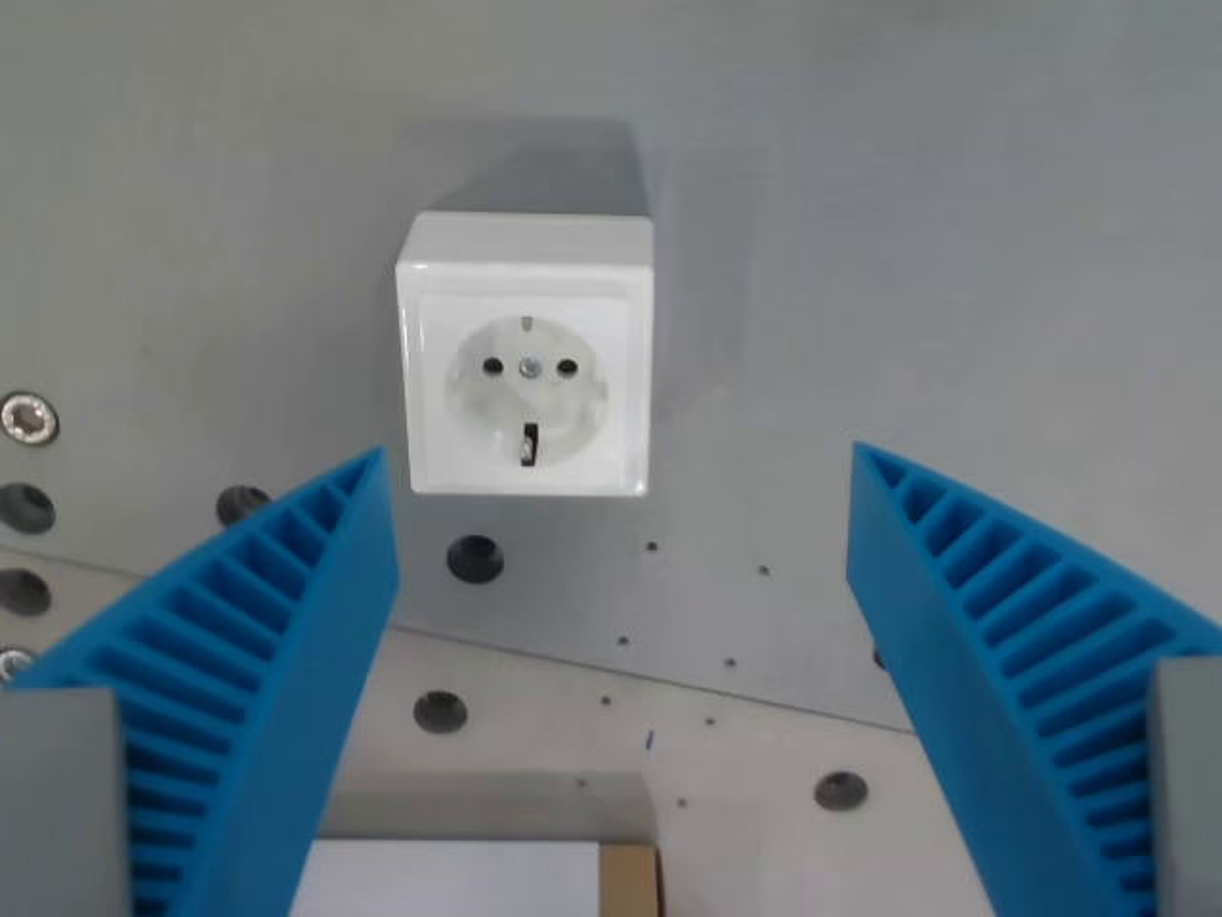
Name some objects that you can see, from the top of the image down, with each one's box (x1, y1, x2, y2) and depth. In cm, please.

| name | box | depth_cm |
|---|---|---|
| white power socket | [397, 212, 653, 495] | 28.8 |
| silver metal screw | [0, 392, 59, 447] | 33.8 |
| silver metal screw | [0, 648, 34, 684] | 37.7 |
| white cardboard box | [290, 841, 659, 917] | 39.5 |

